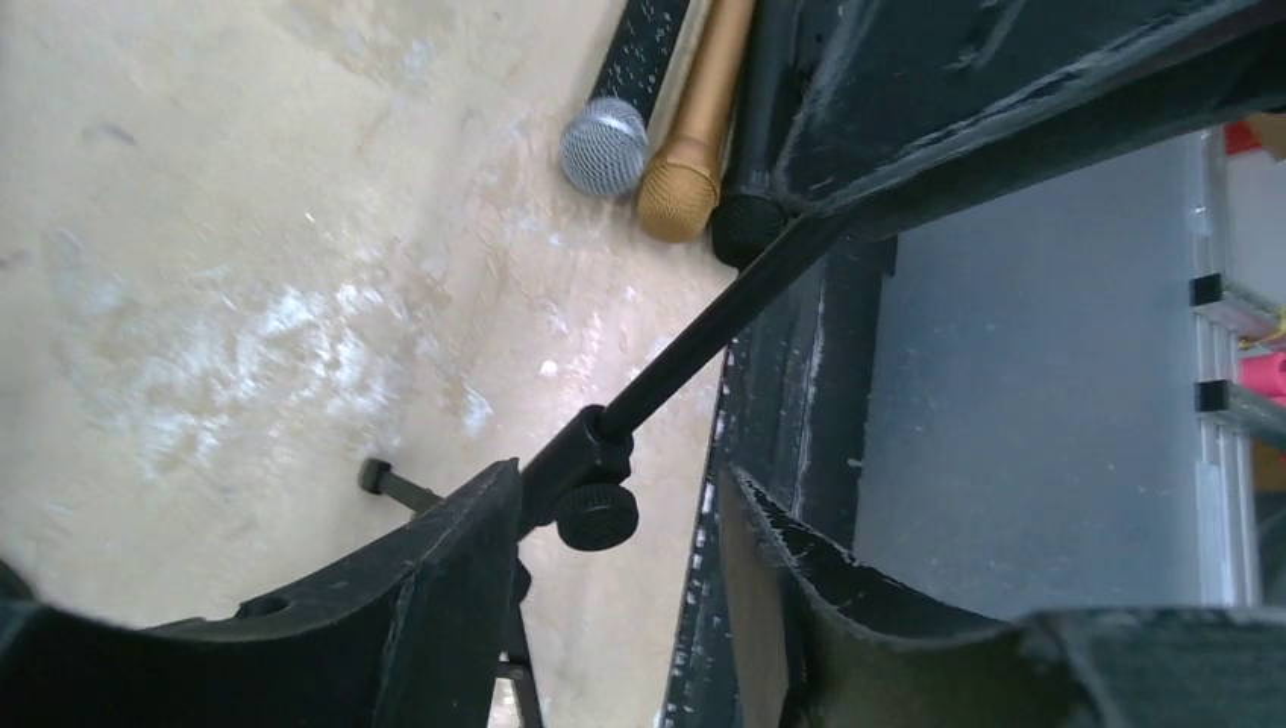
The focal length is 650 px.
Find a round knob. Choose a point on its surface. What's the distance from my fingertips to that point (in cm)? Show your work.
Where the fingertips would meet: pixel (617, 476), depth ≈ 14.8 cm
Round knob: pixel (596, 511), depth ≈ 16.7 cm
Ahead = object depth − fingertip depth = 16.7 − 14.8 = 1.9 cm
Right of the fingertips ≈ -0.6 cm
Down from the fingertips ≈ 1.2 cm
Total distance = √(ahead² + right² + down²) = √(1.9² + (-0.6)² + 1.2²) = 2.3 cm
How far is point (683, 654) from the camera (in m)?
0.365
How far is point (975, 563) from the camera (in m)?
0.464
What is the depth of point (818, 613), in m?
0.069
